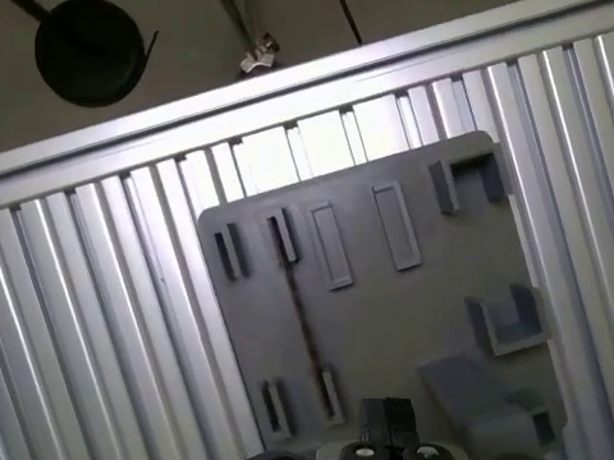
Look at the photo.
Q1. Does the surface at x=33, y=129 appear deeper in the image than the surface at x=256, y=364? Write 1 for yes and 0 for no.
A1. 1

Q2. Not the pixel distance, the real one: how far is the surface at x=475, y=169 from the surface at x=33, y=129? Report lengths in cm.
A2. About 115.5 centimeters

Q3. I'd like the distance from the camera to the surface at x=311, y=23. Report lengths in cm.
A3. About 115.2 centimeters

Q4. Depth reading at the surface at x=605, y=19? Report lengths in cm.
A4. About 34.1 centimeters

